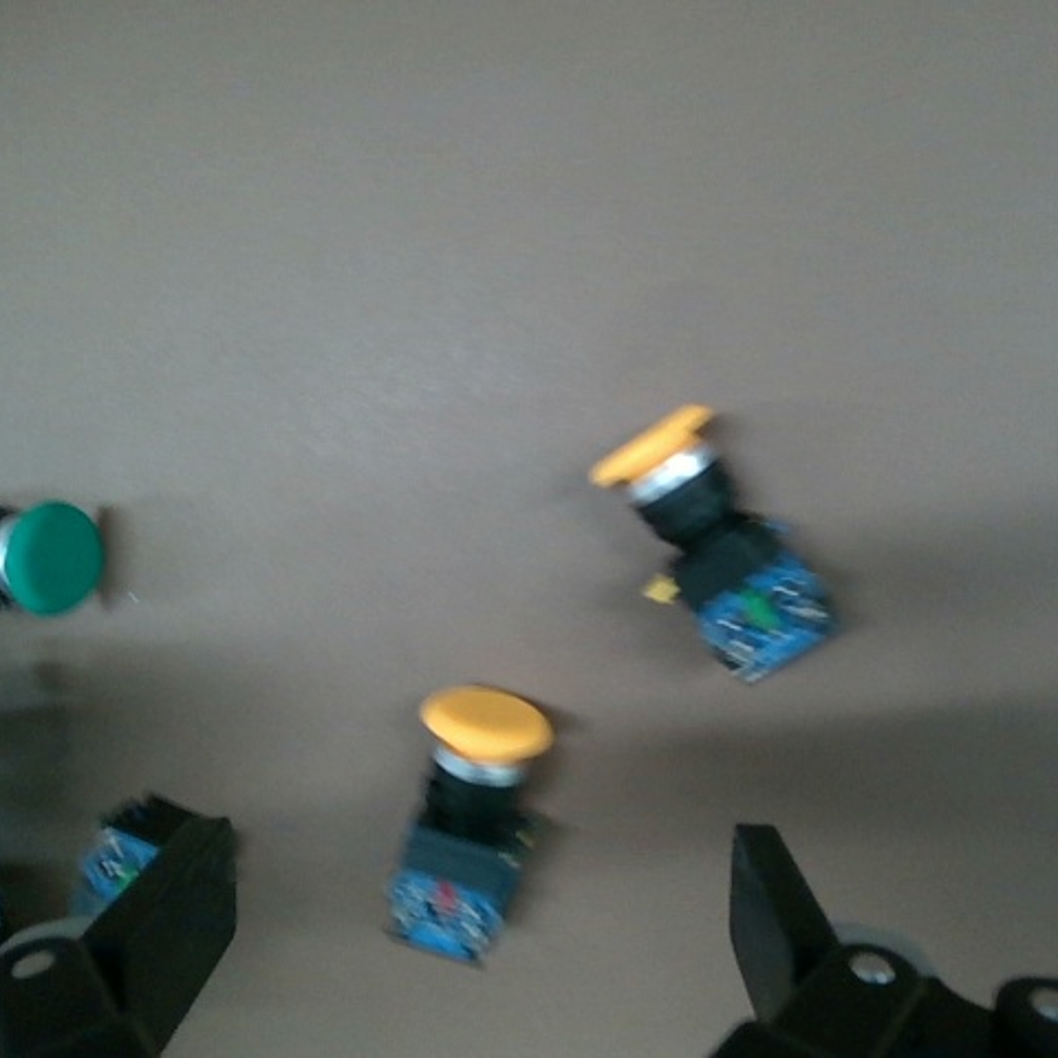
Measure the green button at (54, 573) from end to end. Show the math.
Actual size ≈ 3.7 cm
Edges: (54, 503), (54, 613)
Size in the image = 613 - 503 = 110 px
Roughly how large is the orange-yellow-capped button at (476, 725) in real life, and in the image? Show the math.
Actual size ≈ 3.8 cm
Edges: (426, 725), (549, 725)
Size in the image = 549 - 426 = 123 px
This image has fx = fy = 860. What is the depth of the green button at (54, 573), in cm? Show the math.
Distance from the camera = focal length · actual size / size in the image = 860 · 3.7 / 110 = 28.9 cm
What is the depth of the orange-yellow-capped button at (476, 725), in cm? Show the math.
Distance from the camera = focal length · actual size / size in the image = 860 · 3.8 / 123 = 26.6 cm
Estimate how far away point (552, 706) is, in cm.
28.3
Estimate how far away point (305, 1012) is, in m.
0.308
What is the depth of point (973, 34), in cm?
24.7
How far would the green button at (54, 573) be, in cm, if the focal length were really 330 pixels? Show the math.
Distance from the camera = focal length · actual size / size in the image = 330 · 3.7 / 110 = 11.1 cm
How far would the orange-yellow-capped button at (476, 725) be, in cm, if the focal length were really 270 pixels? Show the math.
Distance from the camera = focal length · actual size / size in the image = 270 · 3.8 / 123 = 8.3 cm
